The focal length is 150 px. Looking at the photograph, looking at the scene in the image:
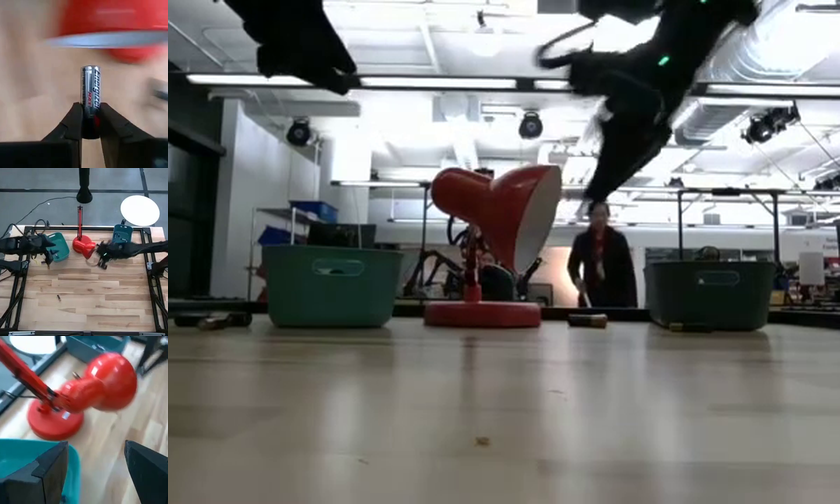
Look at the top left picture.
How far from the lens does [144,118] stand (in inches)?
10.25

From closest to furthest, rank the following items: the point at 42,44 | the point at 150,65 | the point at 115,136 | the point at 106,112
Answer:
the point at 115,136, the point at 106,112, the point at 42,44, the point at 150,65

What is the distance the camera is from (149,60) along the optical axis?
0.939 feet

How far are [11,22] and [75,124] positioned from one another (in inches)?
9.83

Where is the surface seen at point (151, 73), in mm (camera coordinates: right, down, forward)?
(122, -19, 281)

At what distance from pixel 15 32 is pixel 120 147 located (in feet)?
0.836

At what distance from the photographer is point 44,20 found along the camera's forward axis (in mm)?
265

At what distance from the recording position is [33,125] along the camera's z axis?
0.225 metres

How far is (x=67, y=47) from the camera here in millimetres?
261

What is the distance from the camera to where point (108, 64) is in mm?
269

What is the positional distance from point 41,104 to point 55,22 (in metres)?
0.148

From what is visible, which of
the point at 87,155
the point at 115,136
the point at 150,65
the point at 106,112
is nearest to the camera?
the point at 115,136

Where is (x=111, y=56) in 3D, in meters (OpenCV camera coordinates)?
(0.047, -0.049, 0.269)

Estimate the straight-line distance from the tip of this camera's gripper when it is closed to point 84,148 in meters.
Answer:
0.147

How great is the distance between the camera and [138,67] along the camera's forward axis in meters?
0.279

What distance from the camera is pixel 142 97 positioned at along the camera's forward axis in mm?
268

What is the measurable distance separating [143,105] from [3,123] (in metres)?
0.228

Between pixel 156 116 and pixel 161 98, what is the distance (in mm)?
32

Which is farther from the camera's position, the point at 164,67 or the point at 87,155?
the point at 164,67

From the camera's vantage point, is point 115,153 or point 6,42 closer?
point 115,153

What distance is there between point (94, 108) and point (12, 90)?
177mm

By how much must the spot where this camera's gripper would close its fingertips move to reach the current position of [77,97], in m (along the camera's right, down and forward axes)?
(-0.015, 0.003, 0.138)

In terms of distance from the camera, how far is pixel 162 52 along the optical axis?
0.295 metres

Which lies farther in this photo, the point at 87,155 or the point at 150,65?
the point at 150,65

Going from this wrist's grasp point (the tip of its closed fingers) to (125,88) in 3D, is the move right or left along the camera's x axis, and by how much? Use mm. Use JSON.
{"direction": "right", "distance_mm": 66}

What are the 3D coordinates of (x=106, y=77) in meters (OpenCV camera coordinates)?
(0.038, -0.012, 0.264)

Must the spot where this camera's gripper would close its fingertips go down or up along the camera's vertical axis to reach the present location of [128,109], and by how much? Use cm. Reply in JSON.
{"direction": "down", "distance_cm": 2.4}
